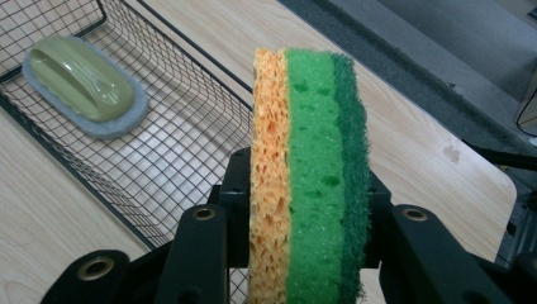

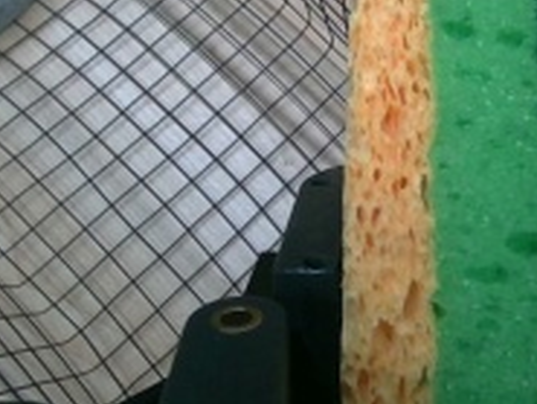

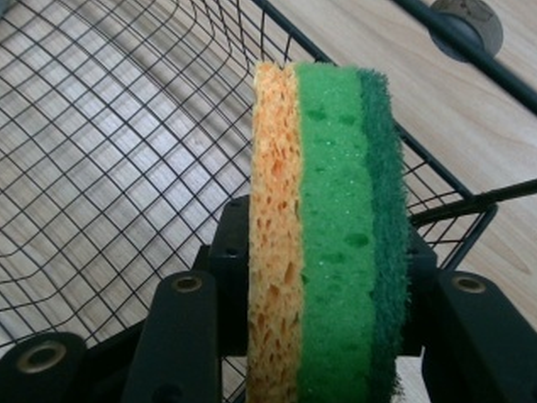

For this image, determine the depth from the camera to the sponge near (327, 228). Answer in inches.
2.4 inches
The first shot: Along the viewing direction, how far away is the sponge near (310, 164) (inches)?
2.5 inches
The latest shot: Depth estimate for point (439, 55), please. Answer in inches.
8.5 inches
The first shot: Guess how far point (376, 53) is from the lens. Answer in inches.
47.8 inches
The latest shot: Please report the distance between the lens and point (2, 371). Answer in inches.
2.1 inches
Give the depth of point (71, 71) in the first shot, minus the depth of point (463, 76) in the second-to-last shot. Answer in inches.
8.1 inches
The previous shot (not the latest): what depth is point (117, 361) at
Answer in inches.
9.1 inches
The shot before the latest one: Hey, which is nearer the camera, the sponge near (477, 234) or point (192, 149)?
the sponge near (477, 234)
